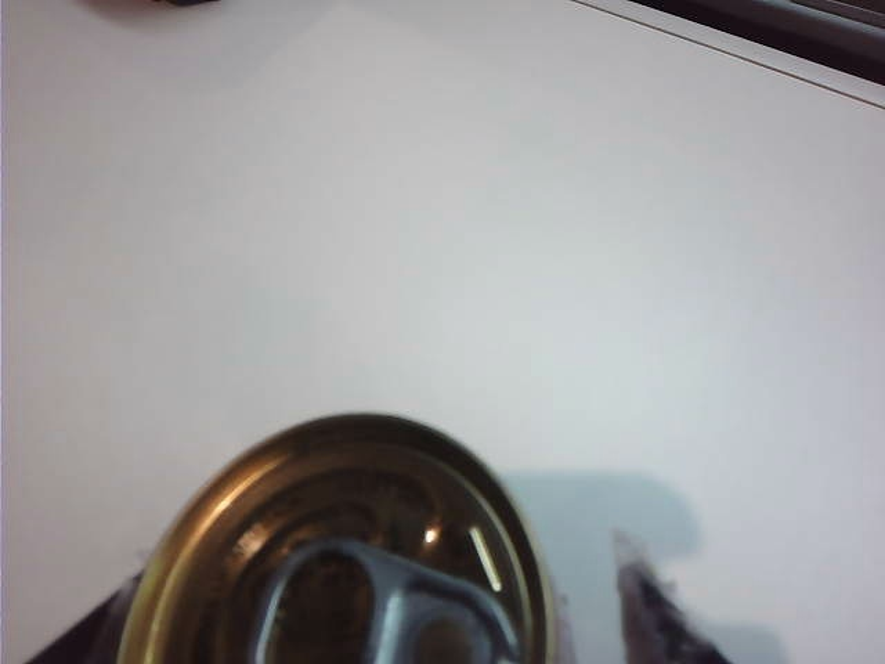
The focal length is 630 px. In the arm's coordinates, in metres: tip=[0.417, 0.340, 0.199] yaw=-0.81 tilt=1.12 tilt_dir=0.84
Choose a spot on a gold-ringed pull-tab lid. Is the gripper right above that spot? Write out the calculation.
Gold-ringed pull-tab lid: at (345, 554)
Spot straight below the gripper: (391, 574)
Error right in the picture: about -0.001 m
Error up in the picture: about -0.001 m
Picture right, in the arm's axes = (cos(yaw), sin(yaw)) = (cos(-0.81), sin(-0.81)) = (0.689, -0.724)
Picture up, in the arm's axes = (-sin(yaw), cos(yaw)) = (0.724, 0.689)
Move = error right * picture right + error up * picture up = -0.001 * (0.689, -0.724) + (-0.001) * (0.724, 0.689) = (-0.001, 0.000) m
New position = tip + move = (0.417, 0.340) + (-0.001, 0.000) = (0.416, 0.340) m
Length of the move = sqrt((-0.001)^2 + 0.000^2) = 0.001 m
Lined up (within 0.02 m)? 0.001 < 0.02, so yes
